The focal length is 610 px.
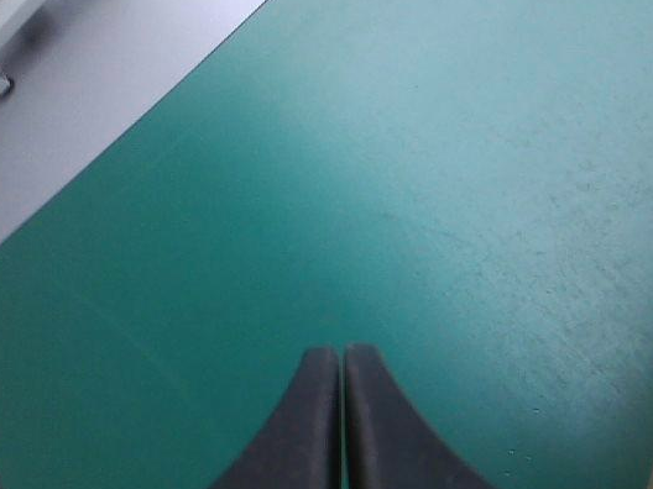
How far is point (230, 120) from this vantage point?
51.2cm

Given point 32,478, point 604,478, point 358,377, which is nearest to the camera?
point 358,377

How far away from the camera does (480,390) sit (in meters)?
0.390

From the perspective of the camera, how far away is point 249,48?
52.4 cm

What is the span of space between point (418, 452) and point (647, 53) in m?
0.405

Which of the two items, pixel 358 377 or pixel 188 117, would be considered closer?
pixel 358 377

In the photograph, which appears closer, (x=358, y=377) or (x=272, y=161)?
(x=358, y=377)

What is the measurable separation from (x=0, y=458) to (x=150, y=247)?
0.692 feet

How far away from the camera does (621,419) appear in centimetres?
35.9

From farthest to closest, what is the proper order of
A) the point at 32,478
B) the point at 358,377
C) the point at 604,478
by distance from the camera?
1. the point at 32,478
2. the point at 604,478
3. the point at 358,377

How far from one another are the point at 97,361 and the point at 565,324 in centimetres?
35.5

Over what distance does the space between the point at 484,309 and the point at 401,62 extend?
0.199m

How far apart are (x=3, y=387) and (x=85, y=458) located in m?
0.110

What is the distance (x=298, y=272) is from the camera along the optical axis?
45.4 centimetres

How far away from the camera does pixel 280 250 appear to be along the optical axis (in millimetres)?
464

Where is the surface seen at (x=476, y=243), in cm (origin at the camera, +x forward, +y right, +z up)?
(41.2, 10.1, 0.0)

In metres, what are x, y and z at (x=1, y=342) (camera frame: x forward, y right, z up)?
(0.541, -0.281, -0.085)

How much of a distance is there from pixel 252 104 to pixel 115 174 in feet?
0.463

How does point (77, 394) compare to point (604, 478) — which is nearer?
point (604, 478)

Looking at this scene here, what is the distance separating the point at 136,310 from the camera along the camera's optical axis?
19.56 inches

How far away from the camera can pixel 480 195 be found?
41.8 centimetres

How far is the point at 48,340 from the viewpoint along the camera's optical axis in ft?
1.713

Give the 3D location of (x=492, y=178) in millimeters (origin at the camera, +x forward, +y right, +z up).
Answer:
(418, 114, 46)
